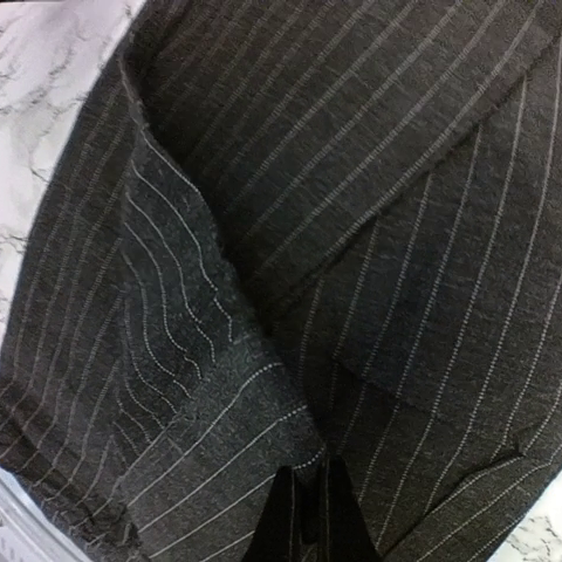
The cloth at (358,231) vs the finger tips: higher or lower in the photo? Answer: Higher.
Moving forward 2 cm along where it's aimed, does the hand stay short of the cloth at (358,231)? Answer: Yep.
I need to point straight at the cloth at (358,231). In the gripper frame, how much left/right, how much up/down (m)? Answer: 0.02 to the right, then 0.05 up
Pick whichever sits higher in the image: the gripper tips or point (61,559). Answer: The gripper tips.
